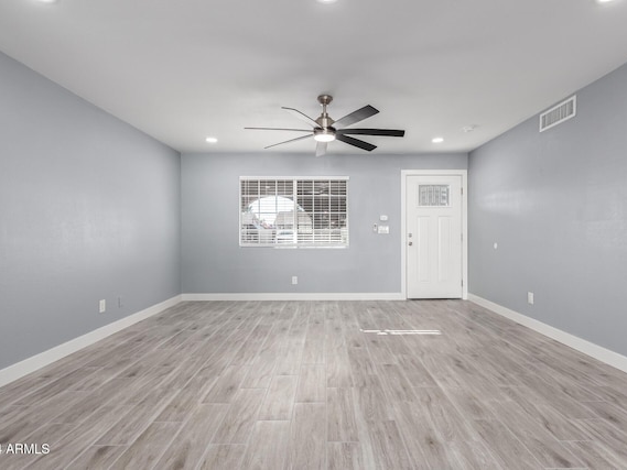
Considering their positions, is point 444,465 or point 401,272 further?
point 401,272

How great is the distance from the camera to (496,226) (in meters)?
4.49

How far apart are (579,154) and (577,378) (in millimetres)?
2103

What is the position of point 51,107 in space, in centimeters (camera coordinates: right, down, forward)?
(-239, -117, 292)

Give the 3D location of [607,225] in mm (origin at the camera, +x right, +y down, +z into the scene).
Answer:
(2636, -89, 2678)

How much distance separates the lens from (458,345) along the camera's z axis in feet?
10.3

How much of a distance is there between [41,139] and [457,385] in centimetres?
402

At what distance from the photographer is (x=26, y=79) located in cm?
268

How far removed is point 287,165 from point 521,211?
3.59m

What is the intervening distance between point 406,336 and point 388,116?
2.57 m

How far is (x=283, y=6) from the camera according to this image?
1.94 metres

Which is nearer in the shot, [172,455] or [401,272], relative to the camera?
[172,455]

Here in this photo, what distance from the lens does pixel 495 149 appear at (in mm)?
4514

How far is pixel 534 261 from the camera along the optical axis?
362 cm

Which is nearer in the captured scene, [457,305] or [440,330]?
[440,330]

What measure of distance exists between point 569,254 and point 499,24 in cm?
238

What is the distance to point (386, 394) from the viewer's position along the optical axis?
217cm

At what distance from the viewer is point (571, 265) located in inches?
121

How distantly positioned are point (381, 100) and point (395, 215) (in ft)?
8.16

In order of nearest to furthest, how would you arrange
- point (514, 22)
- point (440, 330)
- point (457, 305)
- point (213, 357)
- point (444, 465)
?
1. point (444, 465)
2. point (514, 22)
3. point (213, 357)
4. point (440, 330)
5. point (457, 305)

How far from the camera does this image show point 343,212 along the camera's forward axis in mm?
5433

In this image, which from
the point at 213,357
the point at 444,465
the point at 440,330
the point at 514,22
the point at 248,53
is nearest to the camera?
the point at 444,465

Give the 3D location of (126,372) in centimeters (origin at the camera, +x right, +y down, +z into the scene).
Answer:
(-155, 114, 263)
